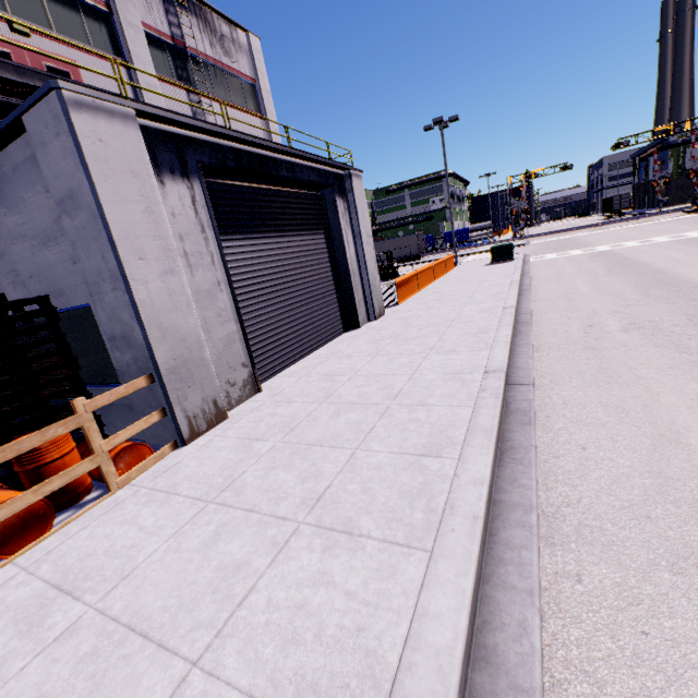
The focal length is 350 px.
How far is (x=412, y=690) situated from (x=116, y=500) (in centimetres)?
404

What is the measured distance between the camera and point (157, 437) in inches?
221

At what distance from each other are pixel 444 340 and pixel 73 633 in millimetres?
7397

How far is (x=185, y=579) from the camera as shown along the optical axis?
2.93m

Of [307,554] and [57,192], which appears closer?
[307,554]

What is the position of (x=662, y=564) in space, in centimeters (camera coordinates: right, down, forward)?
(230, 158, 256)

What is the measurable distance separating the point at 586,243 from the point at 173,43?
93.4 feet

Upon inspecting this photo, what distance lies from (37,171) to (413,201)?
76.6 m

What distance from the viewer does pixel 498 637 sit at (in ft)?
7.36

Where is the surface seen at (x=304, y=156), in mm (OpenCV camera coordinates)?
(-1099, -4787, 8680)

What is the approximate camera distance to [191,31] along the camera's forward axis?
1588 cm

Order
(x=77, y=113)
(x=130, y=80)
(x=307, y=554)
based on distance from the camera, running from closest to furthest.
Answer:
1. (x=307, y=554)
2. (x=77, y=113)
3. (x=130, y=80)

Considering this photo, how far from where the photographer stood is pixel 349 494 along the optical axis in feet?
11.7

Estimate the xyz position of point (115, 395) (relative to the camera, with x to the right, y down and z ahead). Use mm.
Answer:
(-3069, 608, 4578)

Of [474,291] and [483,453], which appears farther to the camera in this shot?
[474,291]

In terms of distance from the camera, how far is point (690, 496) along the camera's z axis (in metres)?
3.07

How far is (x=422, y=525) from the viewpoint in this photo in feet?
9.84

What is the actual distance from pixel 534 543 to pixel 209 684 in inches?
98.8

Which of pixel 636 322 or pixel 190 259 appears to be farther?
pixel 636 322

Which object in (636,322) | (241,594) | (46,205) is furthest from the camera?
(636,322)

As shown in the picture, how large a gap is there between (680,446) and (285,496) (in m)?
4.22

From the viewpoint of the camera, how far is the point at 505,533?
298 cm

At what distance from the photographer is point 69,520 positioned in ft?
13.2
